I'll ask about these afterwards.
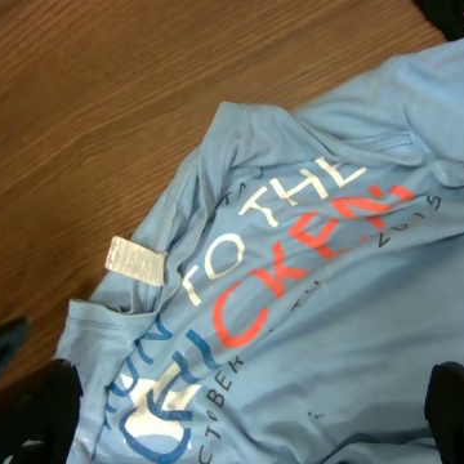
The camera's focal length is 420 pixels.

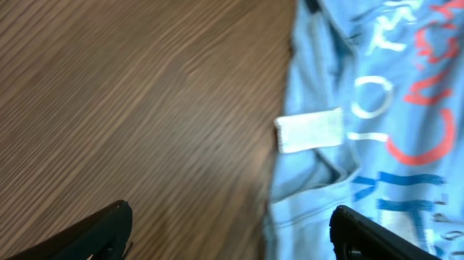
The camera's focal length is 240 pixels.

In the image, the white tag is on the right.
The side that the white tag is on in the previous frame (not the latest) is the left.
